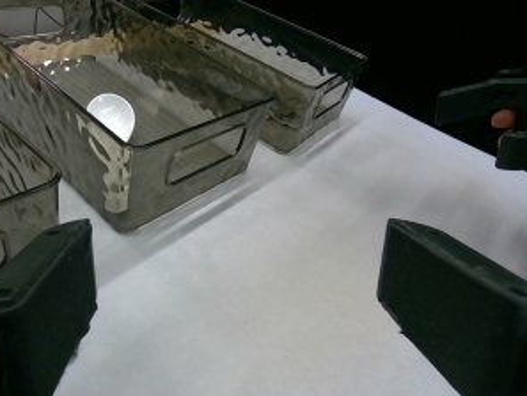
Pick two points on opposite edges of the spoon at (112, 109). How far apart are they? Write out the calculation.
Actual span ≈ 4.3 cm
Edge pixels: (96, 96), (131, 126)
Span in pixels = √((131 − 96)² + (126 − 96)²) = 46 px
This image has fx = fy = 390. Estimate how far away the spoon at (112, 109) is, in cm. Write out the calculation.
Distance from the camera = focal length × actual span / span in pixels = 390 × 4.3 / 46 = 36.5 cm
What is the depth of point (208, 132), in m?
0.267
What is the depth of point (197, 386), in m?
0.209
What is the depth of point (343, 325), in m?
0.259
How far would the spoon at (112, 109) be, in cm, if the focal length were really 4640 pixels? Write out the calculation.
Distance from the camera = focal length × actual span / span in pixels = 4640 × 4.3 / 46 = 433.7 cm
